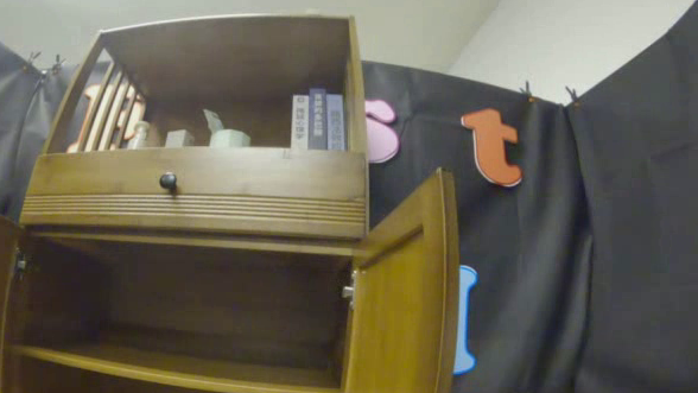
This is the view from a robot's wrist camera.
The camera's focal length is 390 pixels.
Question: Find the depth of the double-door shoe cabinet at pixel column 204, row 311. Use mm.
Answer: About 746 mm.

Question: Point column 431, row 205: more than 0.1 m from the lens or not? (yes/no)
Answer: Yes.

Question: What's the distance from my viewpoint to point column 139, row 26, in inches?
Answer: About 27.9 in.

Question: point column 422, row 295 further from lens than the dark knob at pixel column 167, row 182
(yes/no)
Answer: No.

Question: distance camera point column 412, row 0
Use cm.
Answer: About 228.5 cm.

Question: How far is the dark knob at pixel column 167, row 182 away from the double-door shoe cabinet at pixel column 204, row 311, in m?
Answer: About 0.412 m.

